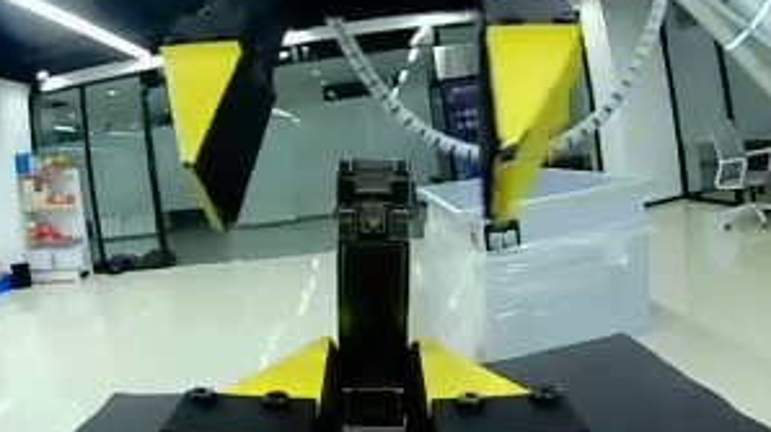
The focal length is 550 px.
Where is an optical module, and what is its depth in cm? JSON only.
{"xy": [376, 247], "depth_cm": 9.9}
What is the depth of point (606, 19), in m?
5.346
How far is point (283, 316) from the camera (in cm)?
347.0
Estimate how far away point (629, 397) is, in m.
0.476
